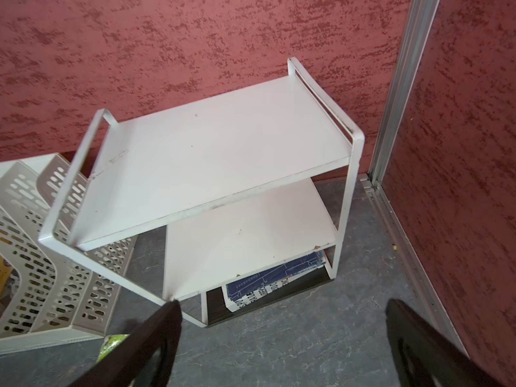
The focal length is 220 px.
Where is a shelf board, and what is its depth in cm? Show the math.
Location: (246, 236)
Endpoints: (165, 265), (325, 208)
Apparent size = sqrt((325 - 165)^2 + (265 - 208)^2) = 170 px
Real size ≈ 28.9 cm
Distance = focal length * real size / apparent size = 220 * 28.9 / 170 = 37.4 cm
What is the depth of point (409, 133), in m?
0.503
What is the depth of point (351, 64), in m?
0.453
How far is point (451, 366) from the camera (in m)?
0.062
